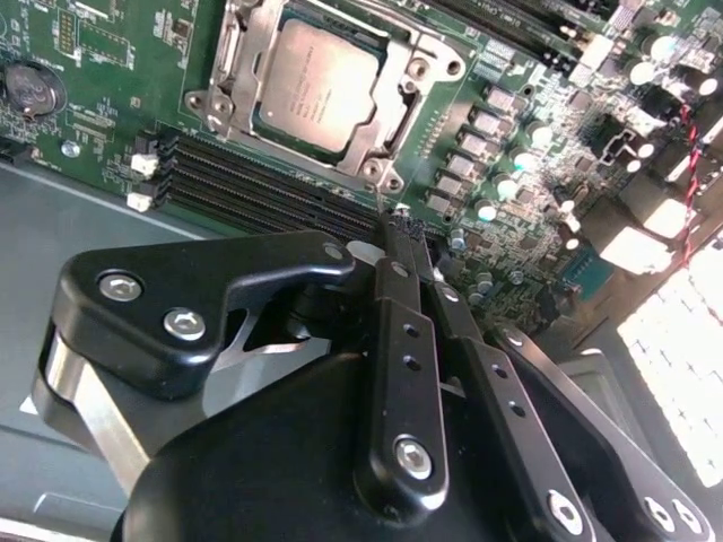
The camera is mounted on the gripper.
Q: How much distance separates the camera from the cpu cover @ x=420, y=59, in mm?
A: 169 millimetres
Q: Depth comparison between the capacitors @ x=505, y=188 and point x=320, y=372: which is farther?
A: The capacitors @ x=505, y=188
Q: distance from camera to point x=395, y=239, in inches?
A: 6 inches
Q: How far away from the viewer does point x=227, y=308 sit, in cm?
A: 8 centimetres
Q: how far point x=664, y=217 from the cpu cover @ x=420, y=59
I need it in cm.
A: 12 centimetres
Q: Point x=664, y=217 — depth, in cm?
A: 18 centimetres
